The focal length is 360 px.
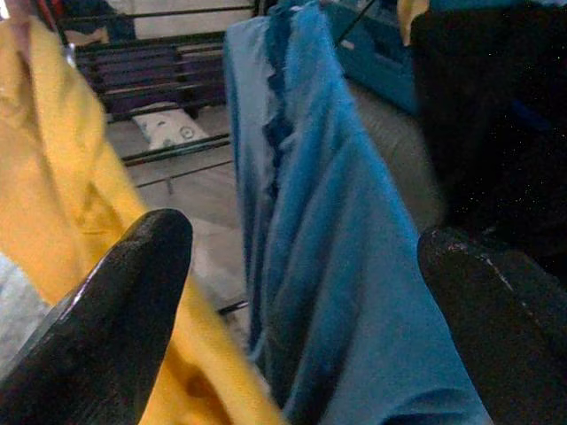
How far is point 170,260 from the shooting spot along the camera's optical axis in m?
0.085

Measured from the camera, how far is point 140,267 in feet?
0.229

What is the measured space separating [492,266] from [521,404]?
2.5 cm

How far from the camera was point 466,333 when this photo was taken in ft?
0.263

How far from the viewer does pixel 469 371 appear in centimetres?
7.9

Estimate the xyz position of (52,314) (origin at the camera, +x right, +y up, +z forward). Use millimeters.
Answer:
(-42, -18, 63)

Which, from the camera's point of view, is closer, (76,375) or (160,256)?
(76,375)

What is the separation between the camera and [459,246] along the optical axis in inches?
3.24

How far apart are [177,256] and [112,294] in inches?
1.07

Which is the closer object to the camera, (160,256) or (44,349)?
(44,349)

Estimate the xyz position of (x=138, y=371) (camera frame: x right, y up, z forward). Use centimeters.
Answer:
(-2.9, -3.1, 6.9)

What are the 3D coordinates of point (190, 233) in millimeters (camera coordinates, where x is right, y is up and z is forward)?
(-28, -6, 101)

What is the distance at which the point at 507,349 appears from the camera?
6.7 cm

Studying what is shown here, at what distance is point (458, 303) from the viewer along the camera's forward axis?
0.272ft

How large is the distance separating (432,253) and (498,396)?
34 millimetres

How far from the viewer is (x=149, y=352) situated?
73 millimetres

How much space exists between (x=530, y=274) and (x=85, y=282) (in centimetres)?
8.5

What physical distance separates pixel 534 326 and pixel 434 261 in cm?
3.3

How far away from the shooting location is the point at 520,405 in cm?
6.5
